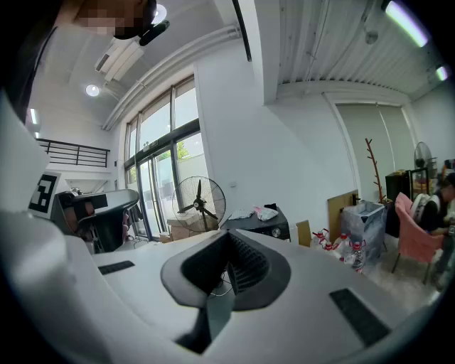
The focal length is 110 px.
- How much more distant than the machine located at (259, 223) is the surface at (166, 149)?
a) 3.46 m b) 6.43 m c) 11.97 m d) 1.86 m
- d
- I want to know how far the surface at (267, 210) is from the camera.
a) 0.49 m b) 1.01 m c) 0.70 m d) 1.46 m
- b
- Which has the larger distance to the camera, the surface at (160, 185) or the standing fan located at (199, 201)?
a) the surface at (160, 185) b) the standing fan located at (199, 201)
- a
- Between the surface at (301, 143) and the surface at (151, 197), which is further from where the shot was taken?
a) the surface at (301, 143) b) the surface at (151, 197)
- b
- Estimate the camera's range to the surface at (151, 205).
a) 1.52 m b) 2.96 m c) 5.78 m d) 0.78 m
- b
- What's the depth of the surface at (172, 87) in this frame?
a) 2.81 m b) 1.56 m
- a
